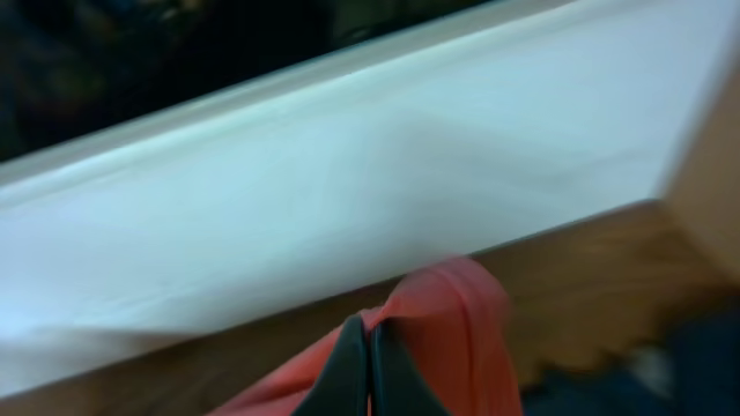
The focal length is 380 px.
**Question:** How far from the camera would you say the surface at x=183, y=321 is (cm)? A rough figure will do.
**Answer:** 59

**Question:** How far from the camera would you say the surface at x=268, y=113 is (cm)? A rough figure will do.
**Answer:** 38

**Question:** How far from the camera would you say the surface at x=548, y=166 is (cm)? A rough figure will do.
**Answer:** 51

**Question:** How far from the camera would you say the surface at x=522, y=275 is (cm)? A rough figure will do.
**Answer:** 59

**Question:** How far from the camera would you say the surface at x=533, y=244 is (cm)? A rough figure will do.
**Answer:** 62

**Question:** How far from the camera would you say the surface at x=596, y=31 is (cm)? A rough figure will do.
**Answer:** 38

